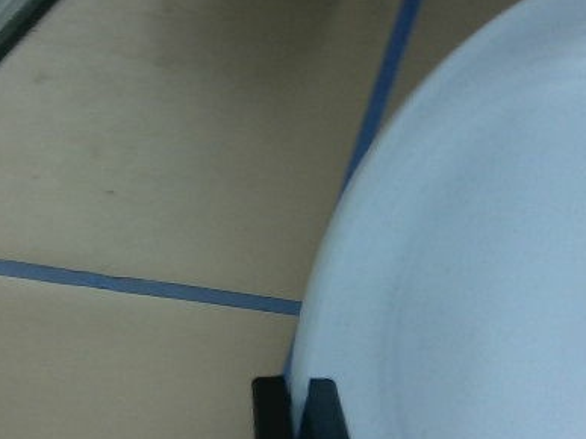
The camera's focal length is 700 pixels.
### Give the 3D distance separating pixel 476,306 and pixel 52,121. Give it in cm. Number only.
24.0

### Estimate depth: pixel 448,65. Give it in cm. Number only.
15.9

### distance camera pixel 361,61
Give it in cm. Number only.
36.4

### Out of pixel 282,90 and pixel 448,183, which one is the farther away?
pixel 282,90

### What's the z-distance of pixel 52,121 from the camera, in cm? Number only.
34.8

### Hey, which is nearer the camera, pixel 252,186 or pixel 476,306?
pixel 476,306

